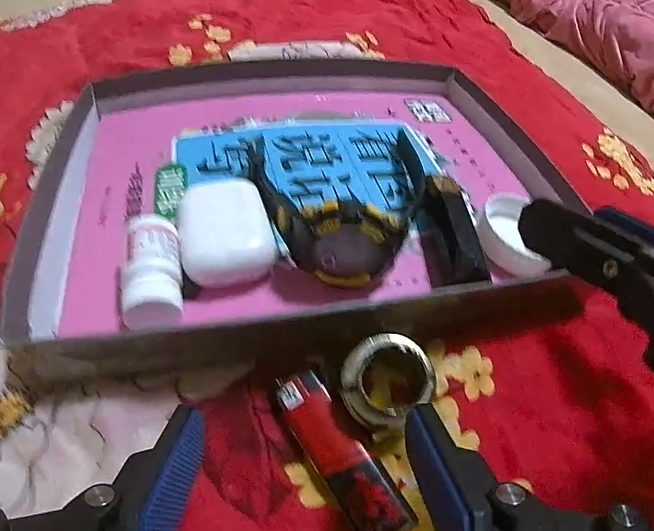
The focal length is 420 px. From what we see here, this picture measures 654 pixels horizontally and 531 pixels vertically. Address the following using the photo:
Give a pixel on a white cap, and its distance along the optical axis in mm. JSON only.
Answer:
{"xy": [506, 231], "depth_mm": 223}

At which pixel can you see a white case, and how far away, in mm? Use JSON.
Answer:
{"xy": [224, 234], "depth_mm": 178}

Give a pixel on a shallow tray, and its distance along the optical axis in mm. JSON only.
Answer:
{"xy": [204, 336], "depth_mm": 142}

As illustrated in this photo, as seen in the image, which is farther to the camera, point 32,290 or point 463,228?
point 463,228

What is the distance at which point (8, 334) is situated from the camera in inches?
4.91

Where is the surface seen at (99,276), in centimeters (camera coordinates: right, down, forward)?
(-10.9, 0.4, 17.9)

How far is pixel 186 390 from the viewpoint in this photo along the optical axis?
159 mm

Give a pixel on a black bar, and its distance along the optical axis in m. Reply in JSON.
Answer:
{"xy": [454, 231], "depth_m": 0.193}

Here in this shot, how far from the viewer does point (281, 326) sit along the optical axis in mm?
147

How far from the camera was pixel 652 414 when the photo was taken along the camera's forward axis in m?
0.169

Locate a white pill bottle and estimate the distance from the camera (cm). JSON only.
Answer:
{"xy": [150, 271], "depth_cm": 15.5}

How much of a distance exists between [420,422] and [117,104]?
0.974 feet

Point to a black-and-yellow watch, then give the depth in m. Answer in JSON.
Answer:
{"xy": [339, 237], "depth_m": 0.167}

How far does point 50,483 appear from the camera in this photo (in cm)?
12.0

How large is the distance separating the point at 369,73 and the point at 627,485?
0.332 metres

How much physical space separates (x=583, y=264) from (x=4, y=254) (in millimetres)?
264

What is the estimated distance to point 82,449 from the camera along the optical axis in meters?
0.134

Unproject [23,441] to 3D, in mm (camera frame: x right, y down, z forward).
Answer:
(-124, 69, 125)

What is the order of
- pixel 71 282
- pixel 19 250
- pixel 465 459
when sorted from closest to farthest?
1. pixel 465 459
2. pixel 19 250
3. pixel 71 282

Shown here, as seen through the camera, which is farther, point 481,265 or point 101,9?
point 101,9

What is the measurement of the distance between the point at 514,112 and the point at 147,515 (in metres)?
0.413

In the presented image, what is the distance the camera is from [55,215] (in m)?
0.189

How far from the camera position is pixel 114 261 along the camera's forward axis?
18.5 cm
